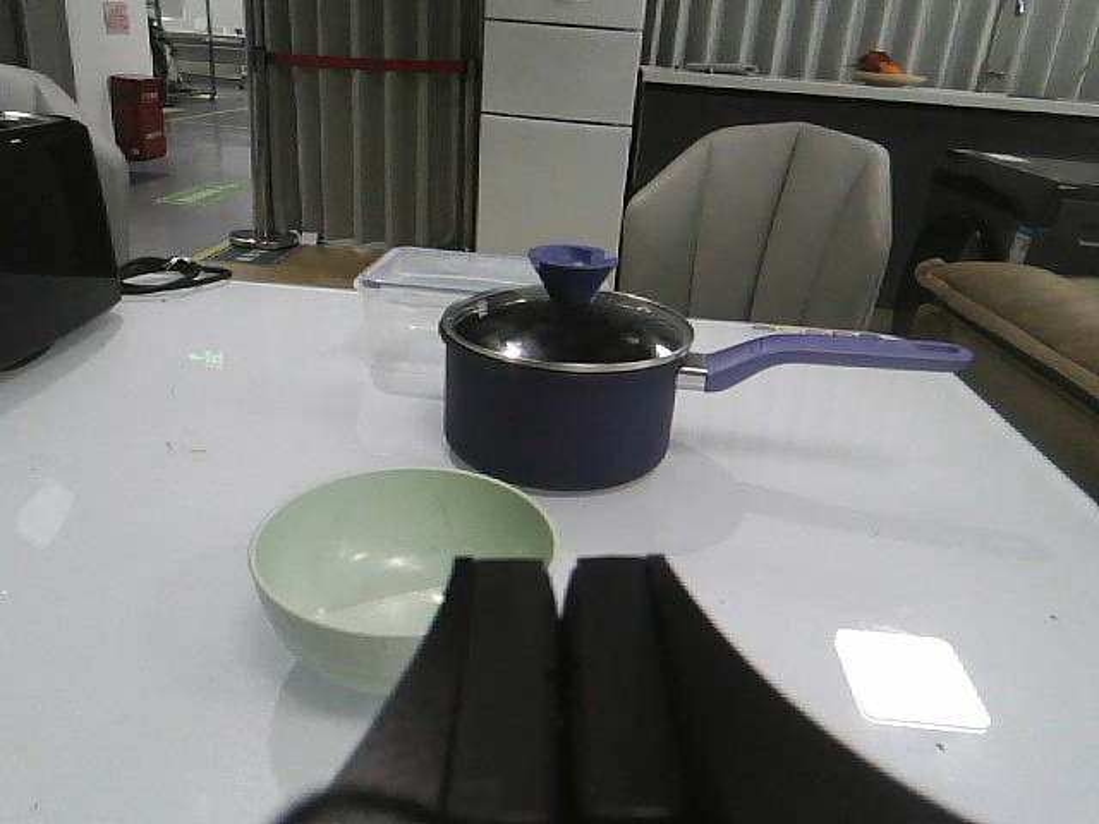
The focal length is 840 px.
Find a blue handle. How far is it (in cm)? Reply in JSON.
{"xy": [734, 364], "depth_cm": 56.8}
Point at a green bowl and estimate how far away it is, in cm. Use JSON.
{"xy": [349, 562], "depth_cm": 46.0}
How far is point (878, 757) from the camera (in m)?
0.36
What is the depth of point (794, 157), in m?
1.58
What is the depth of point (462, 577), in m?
0.11
